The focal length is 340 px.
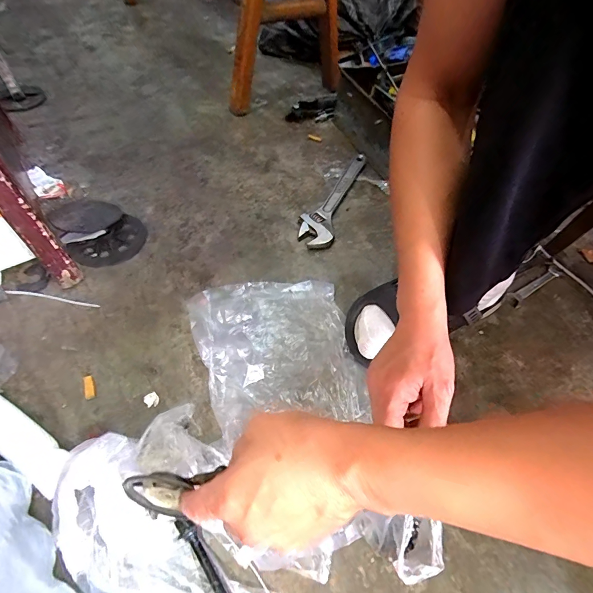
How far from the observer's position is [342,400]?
0.438 meters

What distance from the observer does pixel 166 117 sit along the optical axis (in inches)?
30.44

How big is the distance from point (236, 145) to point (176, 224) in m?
0.263

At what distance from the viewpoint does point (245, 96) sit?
0.804 metres

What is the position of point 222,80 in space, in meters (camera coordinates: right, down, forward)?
(-0.209, -0.607, 0.958)

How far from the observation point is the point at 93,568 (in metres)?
0.319

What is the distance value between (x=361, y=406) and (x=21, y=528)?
367 millimetres

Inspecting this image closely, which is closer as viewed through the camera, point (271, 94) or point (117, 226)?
point (117, 226)

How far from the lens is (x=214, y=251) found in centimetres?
57.3

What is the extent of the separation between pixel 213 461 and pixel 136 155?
0.617 m

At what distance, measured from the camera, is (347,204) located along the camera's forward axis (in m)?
0.666

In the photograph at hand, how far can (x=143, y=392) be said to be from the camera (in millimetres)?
432

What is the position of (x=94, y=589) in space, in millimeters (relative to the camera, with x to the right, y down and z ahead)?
(-185, 267, 311)

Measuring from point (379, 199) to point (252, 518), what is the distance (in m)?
0.606

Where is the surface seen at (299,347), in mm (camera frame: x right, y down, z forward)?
(4, 71, 474)

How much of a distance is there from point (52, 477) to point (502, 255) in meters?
0.553

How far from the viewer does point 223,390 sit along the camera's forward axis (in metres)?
0.431

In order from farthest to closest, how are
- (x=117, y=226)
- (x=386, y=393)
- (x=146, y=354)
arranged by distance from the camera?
(x=117, y=226) > (x=146, y=354) > (x=386, y=393)

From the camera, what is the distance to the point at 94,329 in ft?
1.555

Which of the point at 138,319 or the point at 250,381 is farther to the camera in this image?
the point at 138,319

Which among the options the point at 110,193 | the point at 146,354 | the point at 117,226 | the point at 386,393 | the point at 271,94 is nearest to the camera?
the point at 386,393

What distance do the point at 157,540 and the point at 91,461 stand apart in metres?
0.106

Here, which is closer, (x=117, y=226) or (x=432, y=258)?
(x=432, y=258)
